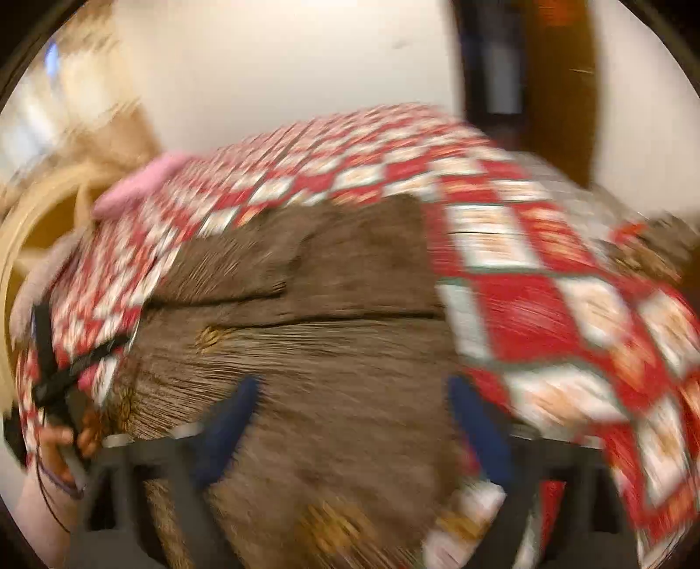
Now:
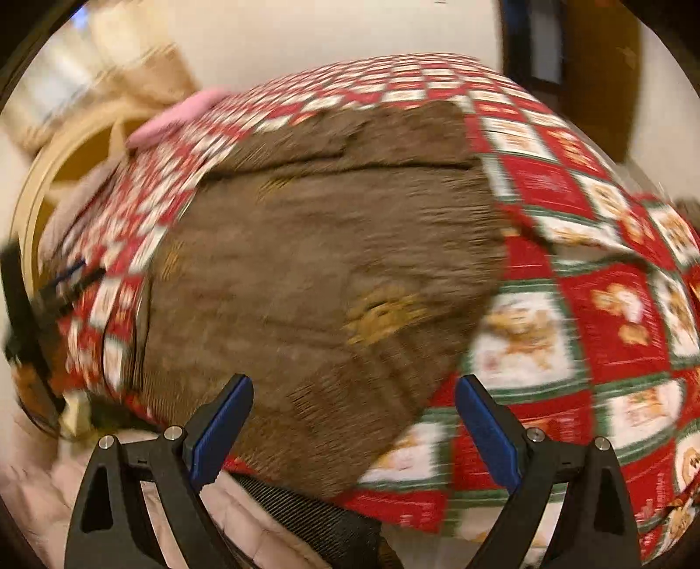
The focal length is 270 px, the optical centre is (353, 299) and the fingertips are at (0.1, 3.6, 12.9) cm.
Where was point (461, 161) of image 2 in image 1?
[422, 308]
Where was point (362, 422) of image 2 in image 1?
out of view
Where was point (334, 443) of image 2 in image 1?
out of view
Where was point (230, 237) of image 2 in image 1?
[174, 406]
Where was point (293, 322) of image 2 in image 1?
[251, 523]
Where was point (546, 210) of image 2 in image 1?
[526, 368]
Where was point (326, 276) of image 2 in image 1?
[275, 483]
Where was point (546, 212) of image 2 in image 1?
[526, 371]
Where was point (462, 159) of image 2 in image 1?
[424, 304]
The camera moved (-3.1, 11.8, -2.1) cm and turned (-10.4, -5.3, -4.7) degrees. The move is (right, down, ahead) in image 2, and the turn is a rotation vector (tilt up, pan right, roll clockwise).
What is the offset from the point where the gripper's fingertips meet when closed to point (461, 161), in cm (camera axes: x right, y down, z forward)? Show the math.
In image 1: (422, 308)
Lens distortion: too large to triangulate
Estimated depth ≈ 24.1 cm
Right of the camera ≈ 11.4 cm
Down from the camera ≈ -14.6 cm
From the fingertips = (right, down, depth) - fingertips = (11.4, -14.6, 24.1) - (0.1, 3.6, 12.9) = (11.3, -18.2, 11.2) cm
Would the fingertips close on that exact spot? no
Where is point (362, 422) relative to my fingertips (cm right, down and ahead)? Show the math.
In image 1: out of view, so can't triangulate
Estimated depth ≈ 14.6 cm
Right of the camera ≈ 0.5 cm
Down from the camera ≈ 7.2 cm
From the fingertips = (right, down, depth) - fingertips = (0.5, 7.2, 14.6) - (0.1, 3.6, 12.9) = (0.4, 3.6, 1.7) cm
Would the fingertips close on that exact spot? no
